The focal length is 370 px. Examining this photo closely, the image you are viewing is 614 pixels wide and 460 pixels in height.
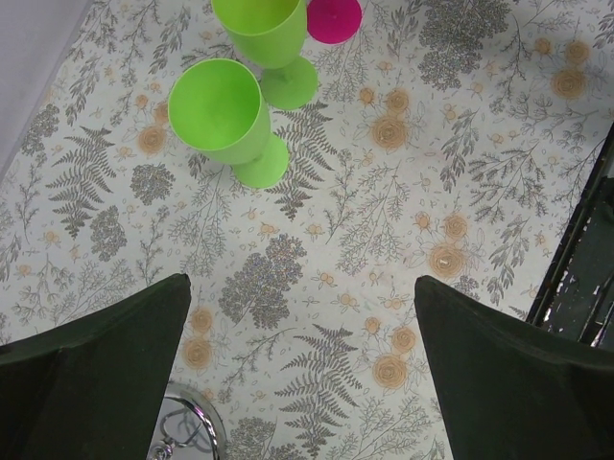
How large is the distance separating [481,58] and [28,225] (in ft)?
2.111

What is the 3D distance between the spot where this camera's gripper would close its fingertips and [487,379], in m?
0.077

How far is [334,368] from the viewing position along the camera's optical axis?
44.8cm

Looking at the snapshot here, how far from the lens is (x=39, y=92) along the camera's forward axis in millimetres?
532

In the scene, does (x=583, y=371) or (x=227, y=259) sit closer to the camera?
(x=583, y=371)

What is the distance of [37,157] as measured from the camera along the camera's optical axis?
52.2cm

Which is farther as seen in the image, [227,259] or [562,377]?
[227,259]

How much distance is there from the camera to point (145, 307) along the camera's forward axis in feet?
0.362

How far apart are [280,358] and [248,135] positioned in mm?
275

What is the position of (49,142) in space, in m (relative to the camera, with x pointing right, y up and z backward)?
(-0.368, 0.131, -0.522)

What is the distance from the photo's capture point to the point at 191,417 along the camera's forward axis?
44.8 centimetres

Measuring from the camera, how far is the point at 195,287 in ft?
1.567

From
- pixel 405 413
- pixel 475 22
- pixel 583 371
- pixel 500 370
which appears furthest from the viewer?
pixel 475 22

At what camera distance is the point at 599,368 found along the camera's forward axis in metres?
0.061

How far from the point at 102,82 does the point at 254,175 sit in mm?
266

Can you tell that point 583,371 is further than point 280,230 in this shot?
No

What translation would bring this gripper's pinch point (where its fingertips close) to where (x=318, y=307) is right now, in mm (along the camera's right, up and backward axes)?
(14, -70, -308)

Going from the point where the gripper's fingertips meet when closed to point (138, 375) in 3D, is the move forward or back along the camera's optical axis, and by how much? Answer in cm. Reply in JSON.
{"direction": "back", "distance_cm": 4.4}

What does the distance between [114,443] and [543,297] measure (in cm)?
46.5

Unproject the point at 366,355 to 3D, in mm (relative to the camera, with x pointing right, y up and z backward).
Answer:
(68, -144, -446)

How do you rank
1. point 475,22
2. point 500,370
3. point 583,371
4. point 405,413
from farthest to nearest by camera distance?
point 475,22 > point 405,413 > point 500,370 > point 583,371

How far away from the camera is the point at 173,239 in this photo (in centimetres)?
48.7

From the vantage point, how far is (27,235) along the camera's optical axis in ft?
1.681

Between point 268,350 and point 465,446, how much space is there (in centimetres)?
37.8

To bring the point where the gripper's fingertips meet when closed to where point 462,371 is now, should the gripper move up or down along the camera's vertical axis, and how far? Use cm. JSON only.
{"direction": "down", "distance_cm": 2.0}

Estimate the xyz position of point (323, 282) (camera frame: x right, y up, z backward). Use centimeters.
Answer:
(1.8, -5.8, -45.9)

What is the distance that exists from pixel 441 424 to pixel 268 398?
0.206 meters
